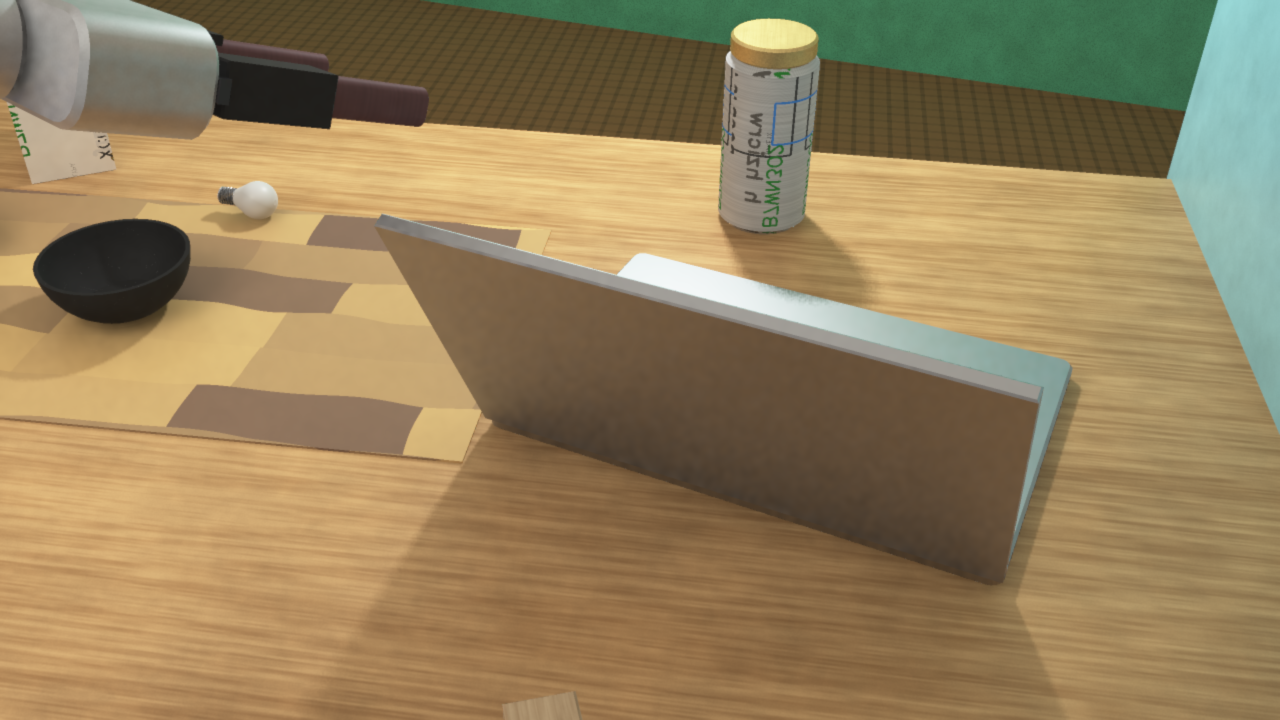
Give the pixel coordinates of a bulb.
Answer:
(251, 199)

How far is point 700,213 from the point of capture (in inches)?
38.81

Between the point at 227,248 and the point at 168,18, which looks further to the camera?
the point at 227,248

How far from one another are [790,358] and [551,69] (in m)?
2.476

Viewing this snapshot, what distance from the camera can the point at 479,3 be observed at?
3.215m

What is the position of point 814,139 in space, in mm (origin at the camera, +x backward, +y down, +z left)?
(-2615, -465, -368)

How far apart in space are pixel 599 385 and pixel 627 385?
21 mm

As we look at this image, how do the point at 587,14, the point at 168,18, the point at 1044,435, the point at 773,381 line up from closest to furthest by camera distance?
the point at 168,18 < the point at 773,381 < the point at 1044,435 < the point at 587,14

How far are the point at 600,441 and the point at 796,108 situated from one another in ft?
1.058

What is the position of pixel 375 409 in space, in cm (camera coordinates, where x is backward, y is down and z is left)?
(-77.5, 3.1, 16.5)

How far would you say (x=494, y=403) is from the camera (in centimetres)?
73.2

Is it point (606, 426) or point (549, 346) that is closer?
point (549, 346)

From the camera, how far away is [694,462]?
68.3cm

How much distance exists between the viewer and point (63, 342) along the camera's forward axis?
0.830 m

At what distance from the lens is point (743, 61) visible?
0.885 meters

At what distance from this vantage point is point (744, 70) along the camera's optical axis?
0.886 meters

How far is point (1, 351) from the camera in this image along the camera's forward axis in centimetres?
82.1

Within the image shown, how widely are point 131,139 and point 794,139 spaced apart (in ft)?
1.919

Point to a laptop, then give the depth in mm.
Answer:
[750,392], 583 mm
